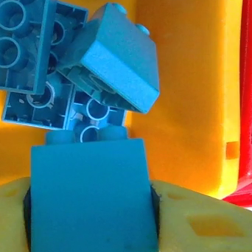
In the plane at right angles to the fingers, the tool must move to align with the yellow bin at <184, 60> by 41 mm right and 26 mm up.
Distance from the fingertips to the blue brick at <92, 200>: 20 mm.
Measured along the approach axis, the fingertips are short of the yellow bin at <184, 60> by 54 mm.
